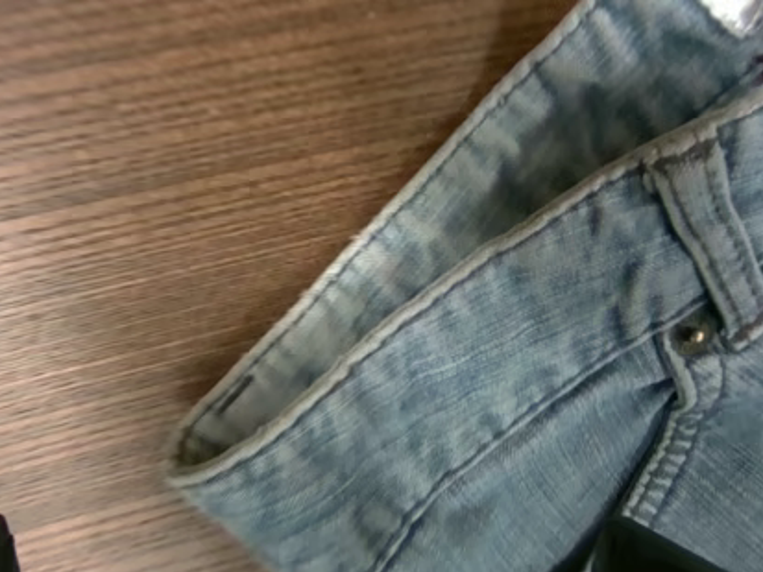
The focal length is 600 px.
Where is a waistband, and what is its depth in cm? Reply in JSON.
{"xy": [470, 303], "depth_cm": 13.3}
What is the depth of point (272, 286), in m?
0.136
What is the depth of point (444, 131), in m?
0.135
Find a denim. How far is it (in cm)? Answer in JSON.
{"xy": [590, 344], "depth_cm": 14.4}
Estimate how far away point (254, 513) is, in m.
0.132
